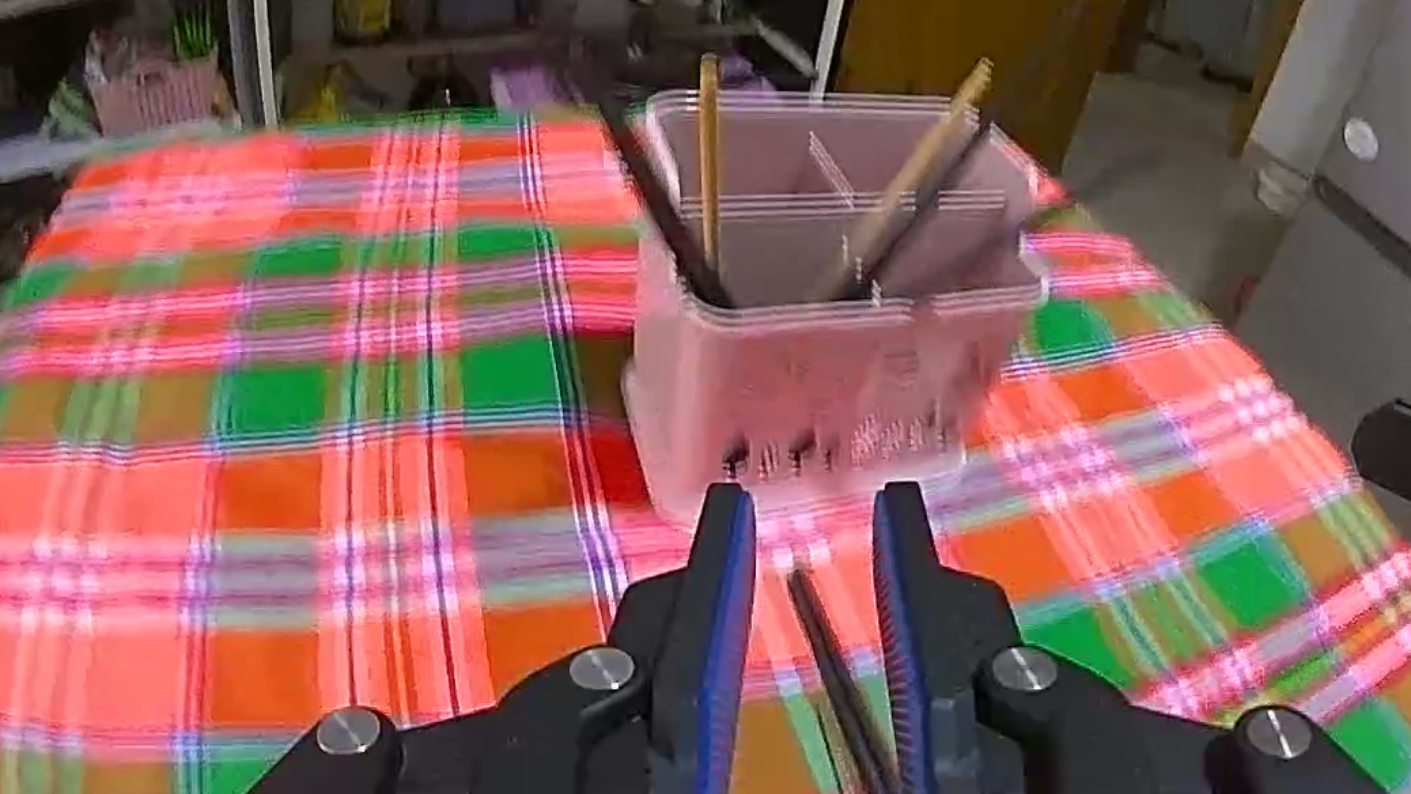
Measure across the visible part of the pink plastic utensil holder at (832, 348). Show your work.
Real span ≈ 16.9 cm
Edges: (834, 98), (834, 496)
Apparent span = 496 - 98 = 398 px
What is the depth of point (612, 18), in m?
1.555
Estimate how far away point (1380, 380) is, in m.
1.026
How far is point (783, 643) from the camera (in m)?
0.291
